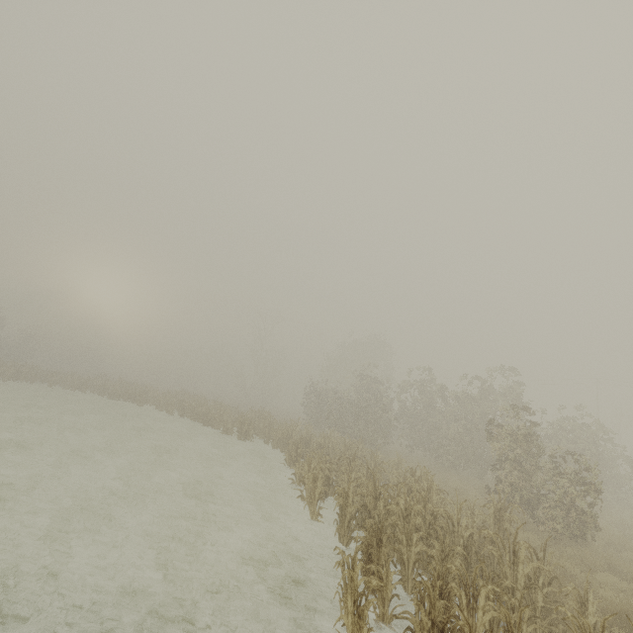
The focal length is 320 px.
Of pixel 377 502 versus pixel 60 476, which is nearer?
pixel 377 502

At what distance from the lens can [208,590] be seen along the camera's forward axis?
253 inches

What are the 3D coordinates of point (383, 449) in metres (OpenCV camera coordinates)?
(5.23, 10.43, 24.81)

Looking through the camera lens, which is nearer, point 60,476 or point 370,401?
point 60,476

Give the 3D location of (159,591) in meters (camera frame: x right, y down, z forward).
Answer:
(-3.05, 5.35, 6.15)

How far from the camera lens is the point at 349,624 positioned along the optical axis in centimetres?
439

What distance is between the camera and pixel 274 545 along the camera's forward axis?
855 cm

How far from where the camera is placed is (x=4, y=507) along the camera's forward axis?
8.16m

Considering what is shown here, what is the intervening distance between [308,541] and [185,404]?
814 inches

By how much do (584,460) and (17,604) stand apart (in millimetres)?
14247

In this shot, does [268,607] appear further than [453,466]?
No

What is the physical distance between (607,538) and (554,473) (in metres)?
2.97

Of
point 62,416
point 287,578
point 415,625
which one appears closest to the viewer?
point 415,625

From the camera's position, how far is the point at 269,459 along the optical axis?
18.4 metres

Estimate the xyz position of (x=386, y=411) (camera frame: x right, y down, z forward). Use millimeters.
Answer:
(5122, 7011, 23250)

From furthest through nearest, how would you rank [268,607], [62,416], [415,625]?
[62,416], [268,607], [415,625]

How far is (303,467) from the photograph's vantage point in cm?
1314

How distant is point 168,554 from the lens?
7.45 metres

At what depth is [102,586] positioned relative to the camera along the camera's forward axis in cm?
603

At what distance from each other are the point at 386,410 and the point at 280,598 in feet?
58.6

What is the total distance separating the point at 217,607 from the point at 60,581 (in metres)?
2.98

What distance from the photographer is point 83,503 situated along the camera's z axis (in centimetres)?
916
